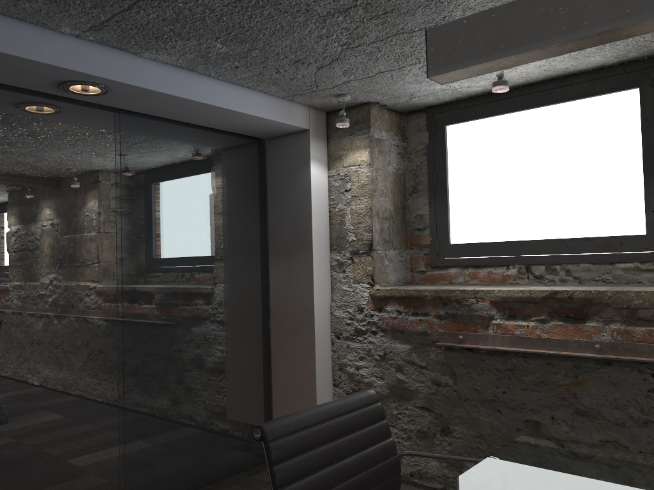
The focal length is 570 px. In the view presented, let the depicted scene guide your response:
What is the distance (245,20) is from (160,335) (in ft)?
5.39

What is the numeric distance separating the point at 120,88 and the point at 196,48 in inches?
15.5

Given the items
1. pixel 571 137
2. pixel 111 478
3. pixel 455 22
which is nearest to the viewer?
pixel 455 22

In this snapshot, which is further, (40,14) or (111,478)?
(111,478)

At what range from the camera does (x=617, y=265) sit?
2.76m

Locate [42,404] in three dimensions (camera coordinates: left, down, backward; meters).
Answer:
(1.26, 0.71, -2.51)

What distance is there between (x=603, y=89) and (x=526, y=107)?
386mm

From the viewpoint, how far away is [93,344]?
8.86ft

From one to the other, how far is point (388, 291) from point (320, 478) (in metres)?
1.82

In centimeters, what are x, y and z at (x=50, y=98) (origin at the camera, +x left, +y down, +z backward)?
(127, -67, -259)

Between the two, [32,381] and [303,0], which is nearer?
[303,0]

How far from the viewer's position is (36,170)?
2532 mm

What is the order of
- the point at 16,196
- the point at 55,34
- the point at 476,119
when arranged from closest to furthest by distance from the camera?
the point at 55,34 < the point at 16,196 < the point at 476,119

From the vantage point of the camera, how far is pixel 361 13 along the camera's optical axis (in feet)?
7.01

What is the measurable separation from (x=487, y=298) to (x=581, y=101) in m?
1.13

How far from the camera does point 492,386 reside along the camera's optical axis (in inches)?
109

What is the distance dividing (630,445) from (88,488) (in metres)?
2.43

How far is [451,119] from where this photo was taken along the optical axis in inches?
131

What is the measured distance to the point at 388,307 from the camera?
315cm

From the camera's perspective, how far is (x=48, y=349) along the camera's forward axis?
254 centimetres

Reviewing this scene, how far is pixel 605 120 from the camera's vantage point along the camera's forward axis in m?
2.83

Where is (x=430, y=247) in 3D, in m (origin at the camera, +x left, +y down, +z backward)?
(-0.63, 0.01, -3.43)
